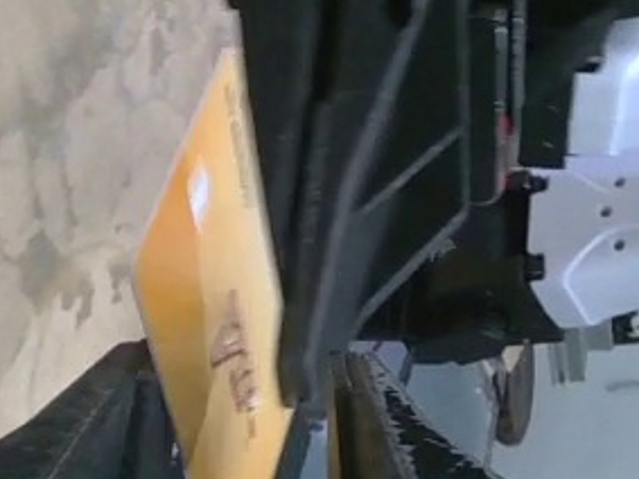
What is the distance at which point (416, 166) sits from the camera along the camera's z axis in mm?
224

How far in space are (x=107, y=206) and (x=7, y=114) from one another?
71 millimetres

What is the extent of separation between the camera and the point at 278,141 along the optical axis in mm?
202

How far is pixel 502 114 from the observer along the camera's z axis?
23.8 cm

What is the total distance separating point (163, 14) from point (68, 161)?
104 millimetres

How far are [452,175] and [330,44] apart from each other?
0.048 meters

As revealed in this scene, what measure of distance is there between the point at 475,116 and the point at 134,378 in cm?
12.9

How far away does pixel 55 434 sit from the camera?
104mm

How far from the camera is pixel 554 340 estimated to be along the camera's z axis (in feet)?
1.507

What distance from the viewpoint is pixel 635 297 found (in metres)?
0.438

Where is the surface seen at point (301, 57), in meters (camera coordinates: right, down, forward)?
(-0.004, -0.039, 0.205)

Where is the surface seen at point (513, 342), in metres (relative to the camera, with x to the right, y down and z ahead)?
(0.093, 0.049, 0.470)

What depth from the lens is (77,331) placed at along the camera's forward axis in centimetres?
37.0

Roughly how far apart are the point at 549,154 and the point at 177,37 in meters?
0.194

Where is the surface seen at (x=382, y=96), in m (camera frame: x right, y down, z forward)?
(0.013, -0.030, 0.203)

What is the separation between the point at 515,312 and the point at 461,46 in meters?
0.266

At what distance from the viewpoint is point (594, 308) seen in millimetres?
447

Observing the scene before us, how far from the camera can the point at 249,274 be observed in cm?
18.2
